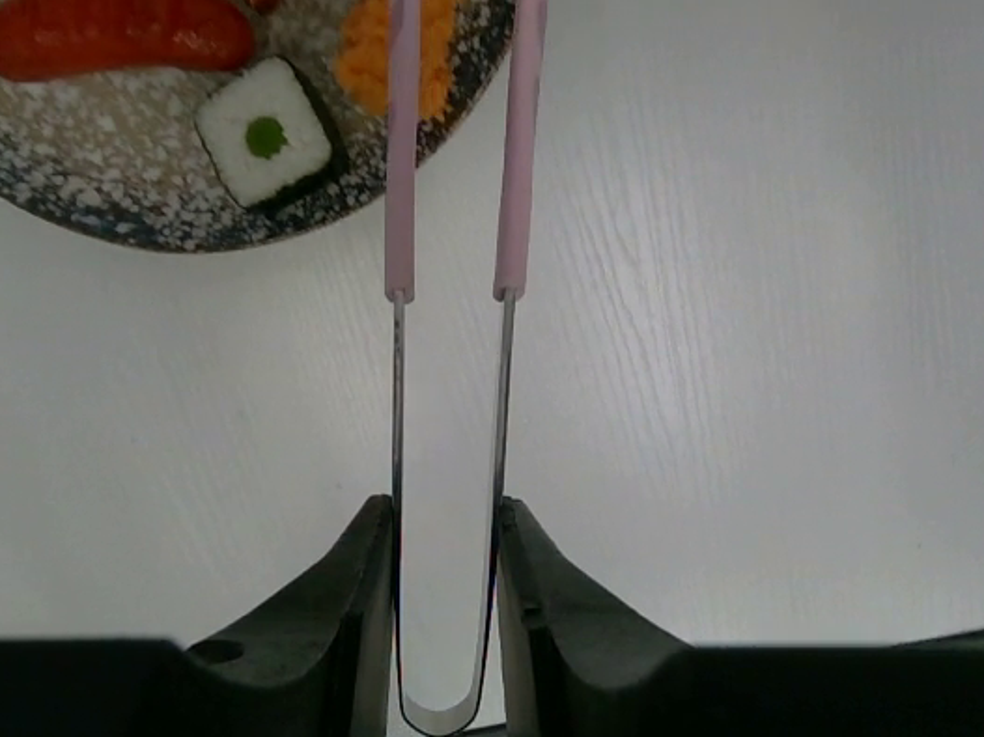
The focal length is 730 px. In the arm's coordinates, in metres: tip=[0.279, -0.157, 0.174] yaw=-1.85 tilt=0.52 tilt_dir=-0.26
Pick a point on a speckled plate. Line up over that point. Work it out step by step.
Speckled plate: pixel (99, 153)
Spot straight below the gripper: (460, 331)
Error right in the image ~ -0.138 m
Error up in the image ~ 0.069 m
Image right, in the arm's axes = (cos(yaw), sin(yaw)) = (cos(-1.85), sin(-1.85)) = (-0.276, -0.961)
Image up, in the arm's axes = (-sin(yaw), cos(yaw)) = (0.961, -0.276)
Move = error right * image right + error up * image up = -0.138 * (-0.276, -0.961) + 0.069 * (0.961, -0.276) = (0.104, 0.114) m
Target = tip + move = (0.279, -0.157) + (0.104, 0.114) = (0.383, -0.043) m
Distance to move = sqrt(0.104**2 + 0.114**2) = 0.154 m
Lined up to begin with (within 0.02 m)? 0.154 >= 0.02, so no
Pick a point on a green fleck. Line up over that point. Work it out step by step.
Green fleck: pixel (266, 139)
Spot straight below the gripper: (460, 331)
Error right in the image ~ -0.068 m
Error up in the image ~ 0.074 m
Image right, in the arm's axes = (cos(yaw), sin(yaw)) = (cos(-1.85), sin(-1.85)) = (-0.276, -0.961)
Image up, in the arm's axes = (-sin(yaw), cos(yaw)) = (0.961, -0.276)
Move = error right * image right + error up * image up = -0.068 * (-0.276, -0.961) + 0.074 * (0.961, -0.276) = (0.090, 0.045) m
Target = tip + move = (0.279, -0.157) + (0.090, 0.045) = (0.369, -0.112) m
Distance to move = sqrt(0.090**2 + 0.045**2) = 0.101 m
Lined up to begin with (within 0.02 m)? 0.101 >= 0.02, so no
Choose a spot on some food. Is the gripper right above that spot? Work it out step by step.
Food: pixel (88, 23)
Spot straight below the gripper: (460, 331)
Error right in the image ~ -0.124 m
Error up in the image ~ 0.109 m
Image right, in the arm's axes = (cos(yaw), sin(yaw)) = (cos(-1.85), sin(-1.85)) = (-0.276, -0.961)
Image up, in the arm's axes = (-sin(yaw), cos(yaw)) = (0.961, -0.276)
Move = error right * image right + error up * image up = -0.124 * (-0.276, -0.961) + 0.109 * (0.961, -0.276) = (0.139, 0.089) m
Target = tip + move = (0.279, -0.157) + (0.139, 0.089) = (0.418, -0.068) m
Distance to move = sqrt(0.139**2 + 0.089**2) = 0.165 m
Lined up (within 0.02 m)? 0.165 >= 0.02, so no
